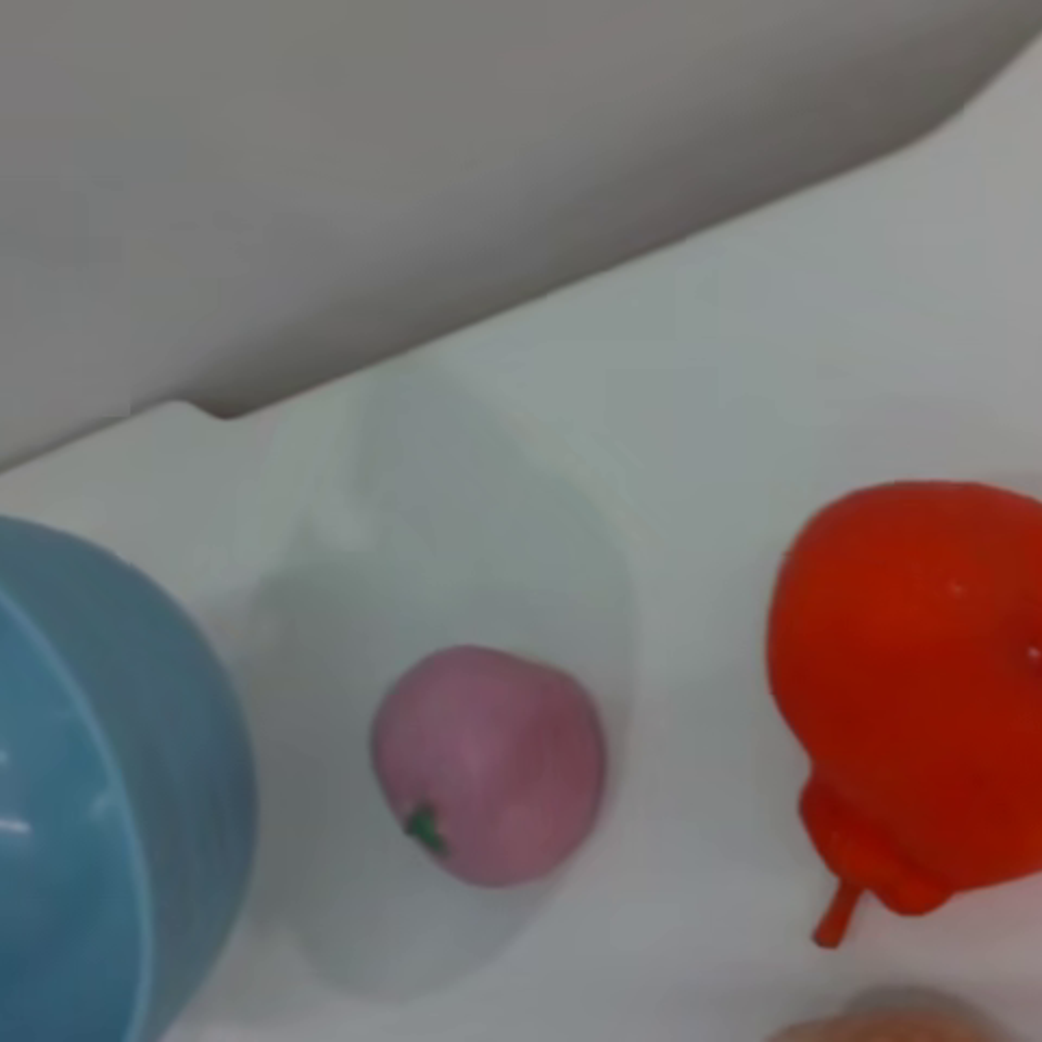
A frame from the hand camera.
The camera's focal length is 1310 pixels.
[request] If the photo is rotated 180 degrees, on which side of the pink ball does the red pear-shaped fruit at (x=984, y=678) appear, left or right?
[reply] left
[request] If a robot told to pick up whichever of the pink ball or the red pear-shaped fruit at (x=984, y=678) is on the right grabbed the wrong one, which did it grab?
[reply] the pink ball
